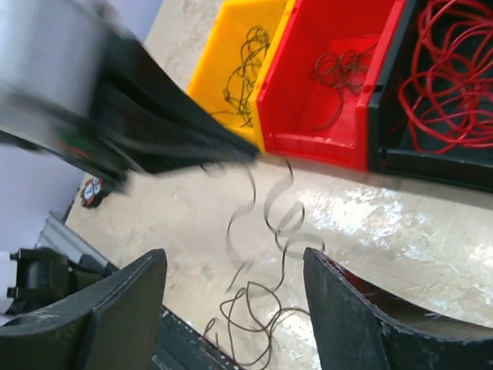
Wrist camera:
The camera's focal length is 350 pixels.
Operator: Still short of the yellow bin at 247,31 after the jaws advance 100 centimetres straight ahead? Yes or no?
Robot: No.
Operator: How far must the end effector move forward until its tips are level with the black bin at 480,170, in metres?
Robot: ~0.108 metres.
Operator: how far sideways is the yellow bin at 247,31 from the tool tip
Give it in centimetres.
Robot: 1.7 centimetres to the right.
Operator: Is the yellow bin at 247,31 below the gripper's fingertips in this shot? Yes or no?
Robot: No.
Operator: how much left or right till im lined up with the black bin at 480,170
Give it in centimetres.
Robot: 18.5 centimetres to the right.
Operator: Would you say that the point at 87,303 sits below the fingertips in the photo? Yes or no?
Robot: Yes.
